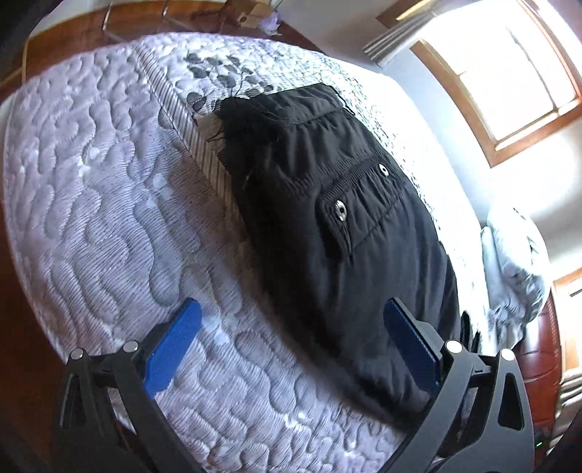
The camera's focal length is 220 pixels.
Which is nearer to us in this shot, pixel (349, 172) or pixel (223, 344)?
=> pixel (223, 344)
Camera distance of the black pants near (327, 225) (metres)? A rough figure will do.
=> 0.13
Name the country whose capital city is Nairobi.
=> Nairobi is the capital of Kenya.
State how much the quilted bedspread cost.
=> Can't tell from the photo
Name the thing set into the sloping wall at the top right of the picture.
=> A wood-framed window
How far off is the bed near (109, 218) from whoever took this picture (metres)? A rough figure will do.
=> 0.09
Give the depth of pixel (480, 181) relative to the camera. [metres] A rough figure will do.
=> 1.48
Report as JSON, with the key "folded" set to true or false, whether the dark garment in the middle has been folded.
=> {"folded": true}
